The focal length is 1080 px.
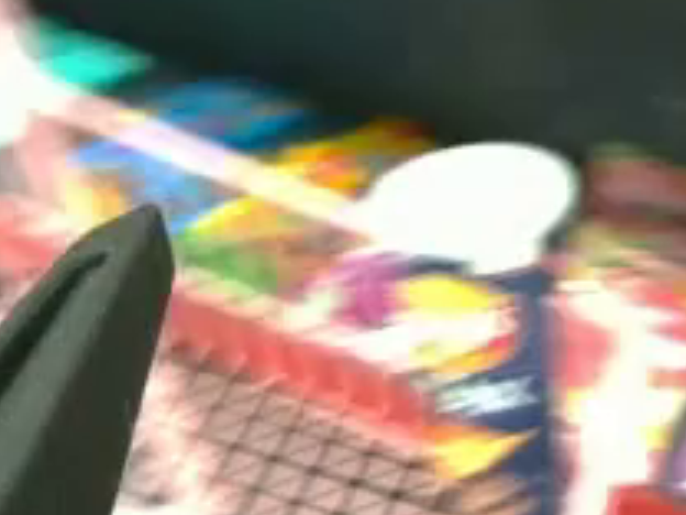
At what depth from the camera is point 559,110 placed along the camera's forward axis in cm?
88.4

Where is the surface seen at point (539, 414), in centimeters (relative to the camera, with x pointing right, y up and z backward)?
(8.4, -6.6, -44.6)

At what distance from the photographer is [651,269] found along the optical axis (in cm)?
78.3

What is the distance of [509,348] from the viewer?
0.423 meters

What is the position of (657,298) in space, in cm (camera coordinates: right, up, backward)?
(22.7, -3.0, -74.6)

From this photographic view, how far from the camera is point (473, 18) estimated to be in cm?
87.6

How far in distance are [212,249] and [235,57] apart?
25.8 cm

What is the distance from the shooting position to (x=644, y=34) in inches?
31.72

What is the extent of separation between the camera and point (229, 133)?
0.949 meters

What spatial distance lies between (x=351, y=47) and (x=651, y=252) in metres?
0.325

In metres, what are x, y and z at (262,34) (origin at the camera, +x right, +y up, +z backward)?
(-0.066, 0.199, -1.000)

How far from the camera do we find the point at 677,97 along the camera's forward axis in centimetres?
82.0

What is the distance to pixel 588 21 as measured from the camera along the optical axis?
0.823m

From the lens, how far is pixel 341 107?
3.275 feet
